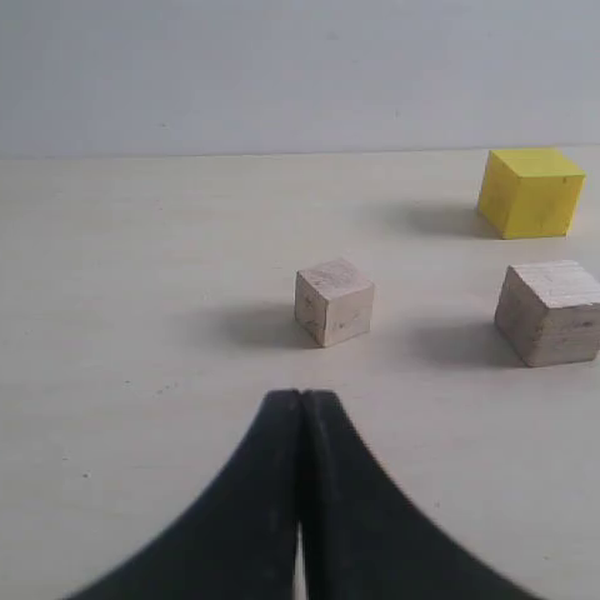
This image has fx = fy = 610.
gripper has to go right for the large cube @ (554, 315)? yes
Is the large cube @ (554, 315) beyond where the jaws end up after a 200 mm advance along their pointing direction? yes
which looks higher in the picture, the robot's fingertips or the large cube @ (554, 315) the large cube @ (554, 315)
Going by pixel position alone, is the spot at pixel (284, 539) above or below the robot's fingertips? below
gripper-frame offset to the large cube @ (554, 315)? 155 mm to the right, 87 mm down, 246 mm forward
